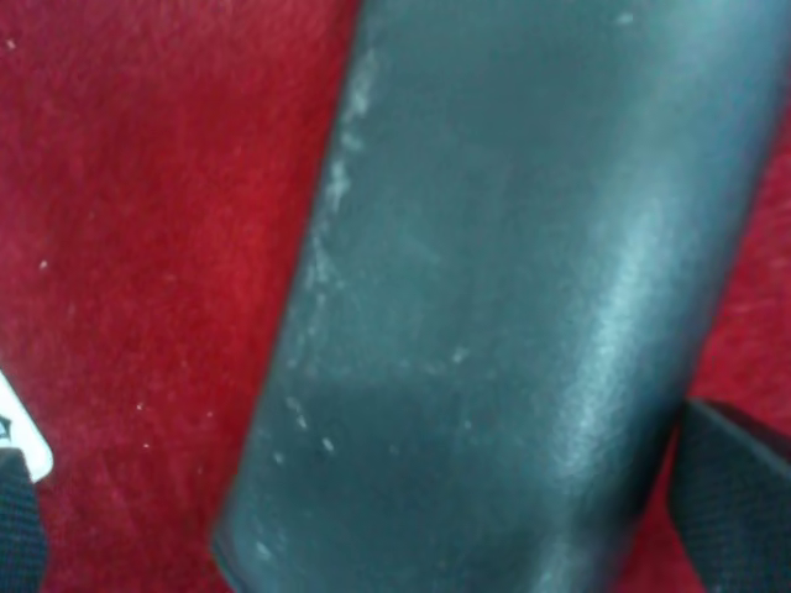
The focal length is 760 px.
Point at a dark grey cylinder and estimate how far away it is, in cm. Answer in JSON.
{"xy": [494, 298], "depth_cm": 12.1}
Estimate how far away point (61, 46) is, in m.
0.173
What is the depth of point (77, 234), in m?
0.176
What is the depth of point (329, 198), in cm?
13.7
